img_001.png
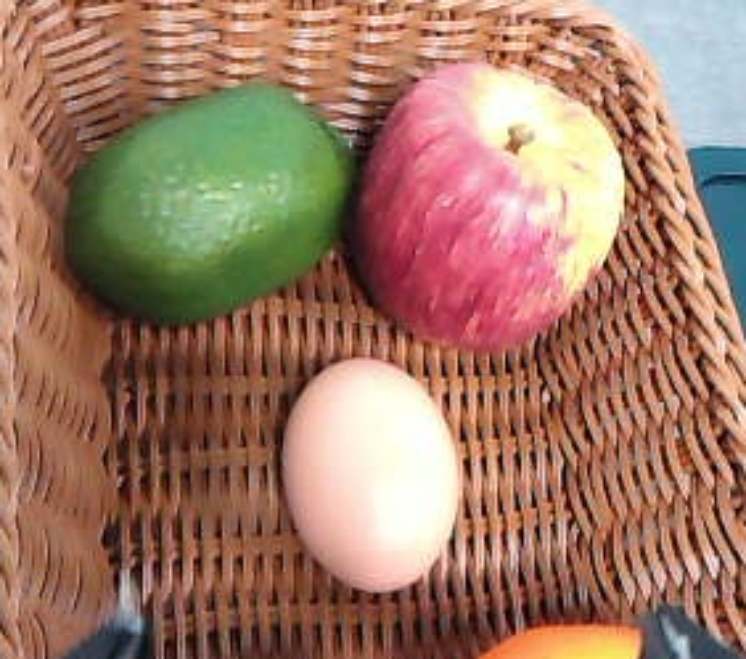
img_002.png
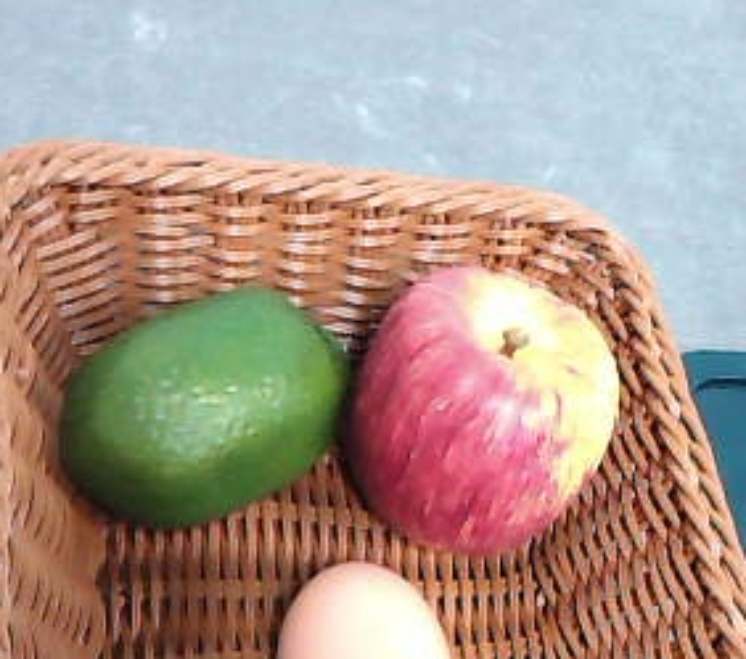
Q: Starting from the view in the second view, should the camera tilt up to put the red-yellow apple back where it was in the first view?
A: No.
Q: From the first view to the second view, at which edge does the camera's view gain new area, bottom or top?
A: Top.
